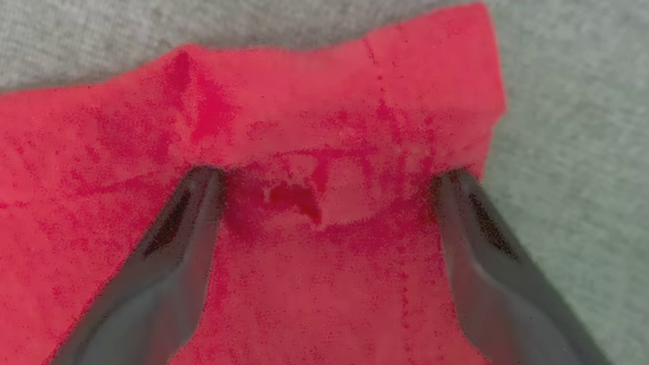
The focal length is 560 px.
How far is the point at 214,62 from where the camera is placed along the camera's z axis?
0.082 m

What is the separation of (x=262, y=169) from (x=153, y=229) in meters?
0.019

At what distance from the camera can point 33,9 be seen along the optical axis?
0.080 m

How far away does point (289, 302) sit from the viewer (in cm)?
10.2

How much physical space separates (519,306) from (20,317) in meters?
0.083

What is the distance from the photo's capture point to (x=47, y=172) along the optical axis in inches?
3.49

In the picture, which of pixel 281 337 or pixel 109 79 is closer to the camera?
pixel 109 79

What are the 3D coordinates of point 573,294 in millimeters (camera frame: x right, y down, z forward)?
(45, 20, 102)

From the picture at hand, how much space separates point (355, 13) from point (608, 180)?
0.171 ft

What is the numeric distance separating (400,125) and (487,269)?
0.080ft

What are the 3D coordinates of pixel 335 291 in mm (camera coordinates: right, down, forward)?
(2, 20, 102)

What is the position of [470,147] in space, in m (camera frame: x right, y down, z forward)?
(0.024, -0.006, 0.090)

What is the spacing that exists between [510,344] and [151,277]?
4.9 cm

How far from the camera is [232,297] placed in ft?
0.331

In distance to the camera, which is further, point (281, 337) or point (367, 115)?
point (281, 337)

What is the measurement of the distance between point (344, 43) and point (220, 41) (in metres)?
0.019

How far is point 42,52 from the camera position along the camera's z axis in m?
0.082

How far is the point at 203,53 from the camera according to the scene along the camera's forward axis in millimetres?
82

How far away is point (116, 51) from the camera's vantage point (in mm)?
82

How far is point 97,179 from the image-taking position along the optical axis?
90mm
